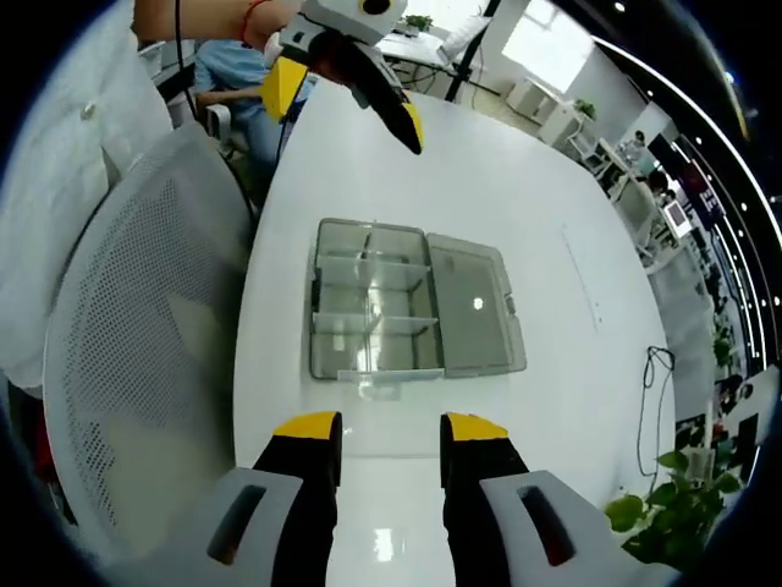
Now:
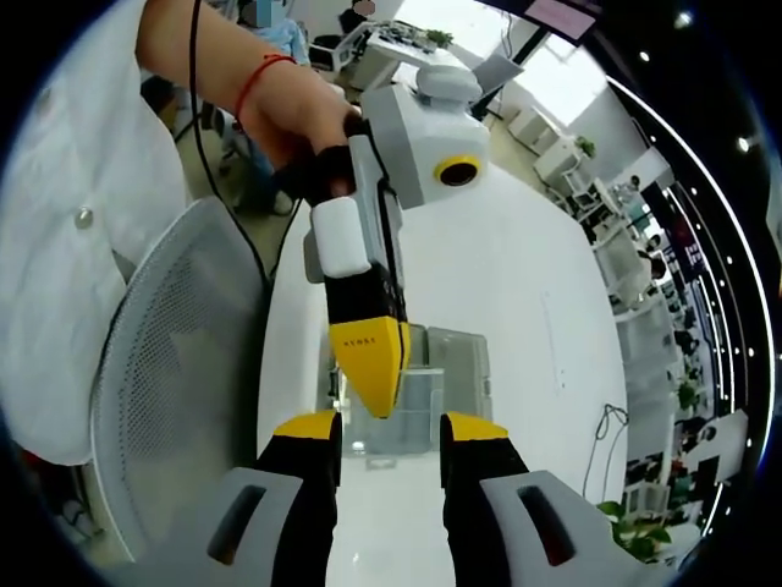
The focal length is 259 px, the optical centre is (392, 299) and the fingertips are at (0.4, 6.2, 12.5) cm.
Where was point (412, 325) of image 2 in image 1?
[408, 230]
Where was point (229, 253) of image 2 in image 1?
[212, 179]
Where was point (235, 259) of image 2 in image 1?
[219, 186]
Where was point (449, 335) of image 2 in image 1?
[454, 245]
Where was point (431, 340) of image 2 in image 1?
[433, 250]
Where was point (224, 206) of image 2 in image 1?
[208, 136]
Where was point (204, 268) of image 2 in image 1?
[187, 185]
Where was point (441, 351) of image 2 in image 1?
[448, 264]
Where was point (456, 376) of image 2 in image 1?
[469, 289]
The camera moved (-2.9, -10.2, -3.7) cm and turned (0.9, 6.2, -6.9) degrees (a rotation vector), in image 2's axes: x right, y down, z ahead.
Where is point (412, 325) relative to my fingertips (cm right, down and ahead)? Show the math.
Match in image 1: (408, 230)
Lens distortion: small
Corrected for the turn = (408, 230) rotated by (-0.9, -6.2, 6.9) degrees = (388, 235)
Shift in y = 235 - 325 = -90 px
Pixels from centre = 235 - 299 = -64 px
Depth = (focal length × move down - pixels from centre × move ahead) / shift = (259 × (-10.2) - (-64) × (-3.7)) / (-90) = (-2641.8 - 236.8) / (-90) = -2878.6 / (-90) = 32.0 cm
Right of the camera = (x - centre x) × depth / focal length = (412 - 392) × 32.0 / 259 = 2.5 cm
Down from the camera = (y - centre y) × depth / focal length = (325 - 299) × 32.0 / 259 = 3.2 cm
From the fingertips = (right, down, depth) - fingertips = (2.5, 3.2, 32.0) - (0.4, 6.2, 12.5) = (2.1, -3.0, 19.5) cm
Between the fingers? no
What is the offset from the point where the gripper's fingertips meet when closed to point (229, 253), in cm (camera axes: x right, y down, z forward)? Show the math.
Match in image 1: (212, 179)
Lens distortion: too large to triangulate
Depth ≈ 22.2 cm
Right of the camera ≈ -16.5 cm
Down from the camera ≈ -4.6 cm
From the fingertips = (right, down, depth) - fingertips = (-16.5, -4.6, 22.2) - (0.4, 6.2, 12.5) = (-16.9, -10.8, 9.7) cm
Between the fingers? no
